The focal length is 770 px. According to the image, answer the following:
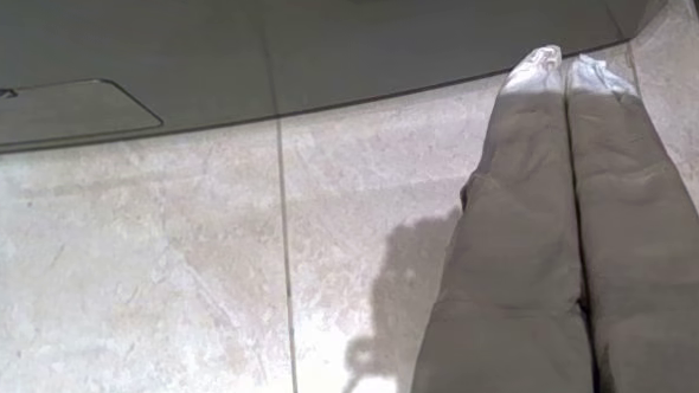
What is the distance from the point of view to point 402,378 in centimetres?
68.5

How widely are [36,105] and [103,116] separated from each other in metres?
0.053

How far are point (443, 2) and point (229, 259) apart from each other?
314 mm

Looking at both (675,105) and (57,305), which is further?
(57,305)

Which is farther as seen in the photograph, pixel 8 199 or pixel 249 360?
pixel 8 199

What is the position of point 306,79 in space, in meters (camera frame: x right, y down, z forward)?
(-0.035, -0.099, 0.664)

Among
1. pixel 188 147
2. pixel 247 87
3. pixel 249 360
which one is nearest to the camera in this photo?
pixel 247 87

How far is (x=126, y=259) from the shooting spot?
2.463 ft

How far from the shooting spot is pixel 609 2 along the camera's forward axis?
0.607 meters

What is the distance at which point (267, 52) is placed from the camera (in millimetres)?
604

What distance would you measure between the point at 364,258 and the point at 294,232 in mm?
69

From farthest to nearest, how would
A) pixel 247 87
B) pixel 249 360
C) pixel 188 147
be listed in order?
pixel 188 147 → pixel 249 360 → pixel 247 87

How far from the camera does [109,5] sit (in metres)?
0.515

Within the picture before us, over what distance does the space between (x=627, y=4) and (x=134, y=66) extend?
1.287 feet

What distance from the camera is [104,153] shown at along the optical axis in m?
0.775

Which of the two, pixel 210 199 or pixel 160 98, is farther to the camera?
pixel 210 199

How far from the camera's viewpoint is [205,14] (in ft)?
1.761

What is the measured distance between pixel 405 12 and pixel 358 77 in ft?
0.377

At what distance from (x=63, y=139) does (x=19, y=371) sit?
0.669 ft

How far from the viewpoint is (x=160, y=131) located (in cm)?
74.6

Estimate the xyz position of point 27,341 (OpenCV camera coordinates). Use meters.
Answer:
(-0.275, 0.124, 0.751)

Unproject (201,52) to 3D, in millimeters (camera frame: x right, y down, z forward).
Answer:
(-106, -107, 593)

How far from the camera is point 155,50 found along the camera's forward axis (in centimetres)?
58.2
